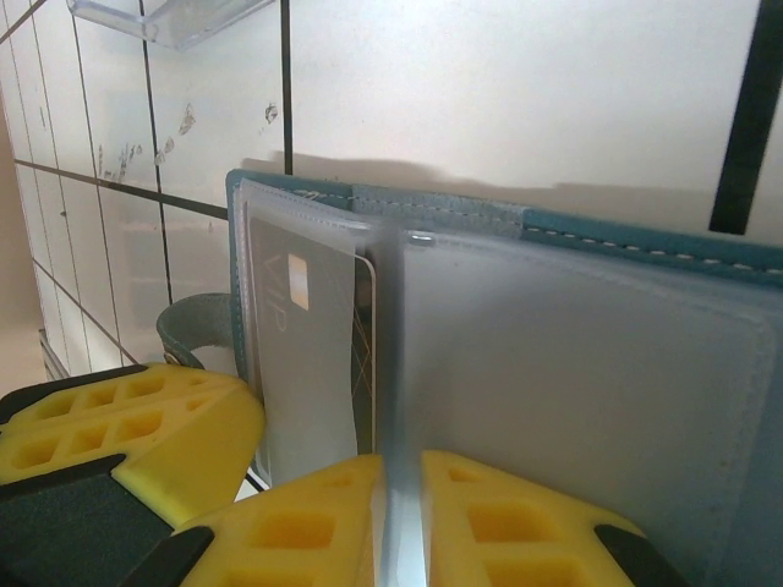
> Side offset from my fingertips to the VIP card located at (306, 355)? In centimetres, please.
Something like 2.2 cm left.
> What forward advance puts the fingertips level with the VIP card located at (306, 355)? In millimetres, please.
26 mm from the fingertips.
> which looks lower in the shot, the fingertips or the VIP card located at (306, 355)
In the shot, the fingertips appear lower than the VIP card located at (306, 355).
